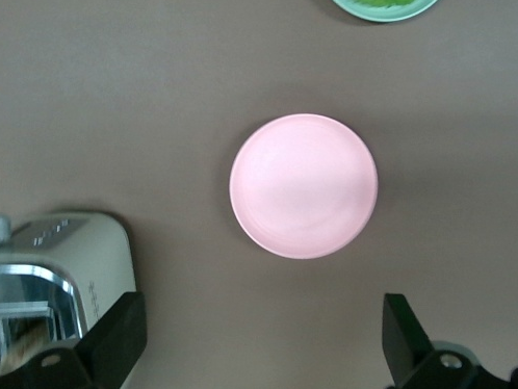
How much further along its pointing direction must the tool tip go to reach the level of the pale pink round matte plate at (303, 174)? 0.40 meters
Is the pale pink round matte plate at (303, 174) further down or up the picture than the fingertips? up
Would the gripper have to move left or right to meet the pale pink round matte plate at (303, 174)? right
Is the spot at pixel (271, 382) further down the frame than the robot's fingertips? yes
